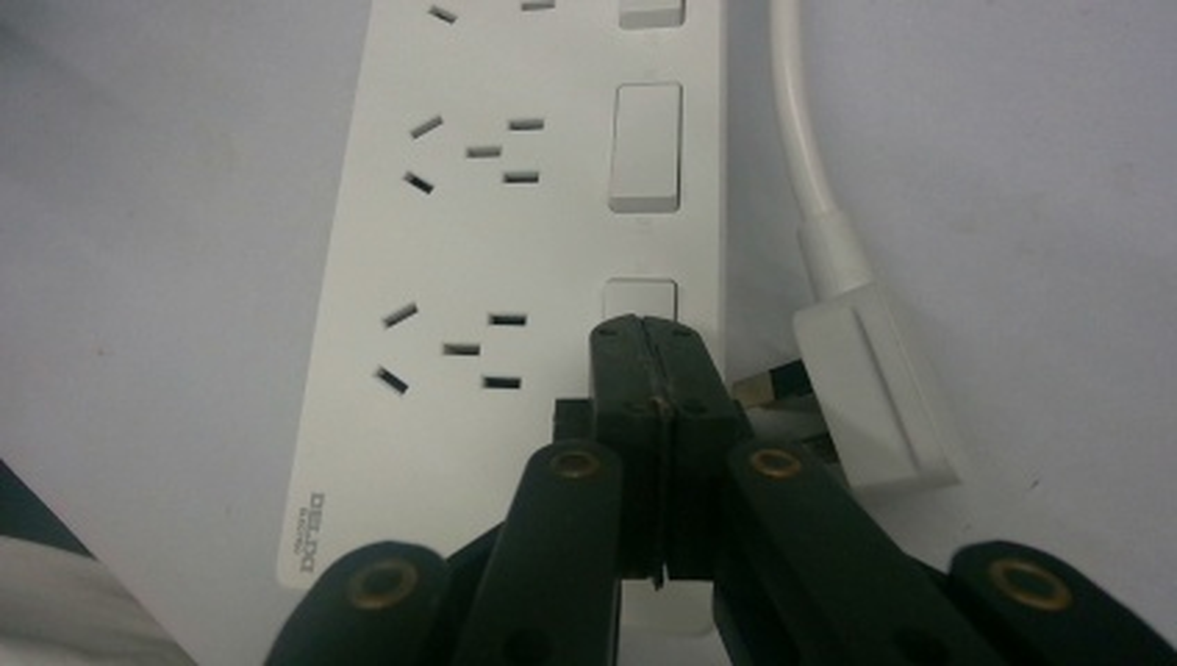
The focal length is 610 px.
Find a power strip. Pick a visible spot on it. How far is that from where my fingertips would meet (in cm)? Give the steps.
Where the fingertips would meet: at (635, 367), depth ≈ 11.2 cm
Power strip: at (528, 215), depth ≈ 12.6 cm
Ahead = object depth - fingertip depth = 12.6 - 11.2 = 1.4 cm
Right of the fingertips ≈ -2.1 cm
Down from the fingertips ≈ -3.1 cm
Straight-line distance = √(ahead² + right² + down²) = √(1.4² + (-2.1)² + (-3.1)²) = 4.0 cm
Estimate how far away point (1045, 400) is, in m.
0.121
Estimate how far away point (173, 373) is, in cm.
16.2
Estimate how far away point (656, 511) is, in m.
0.076
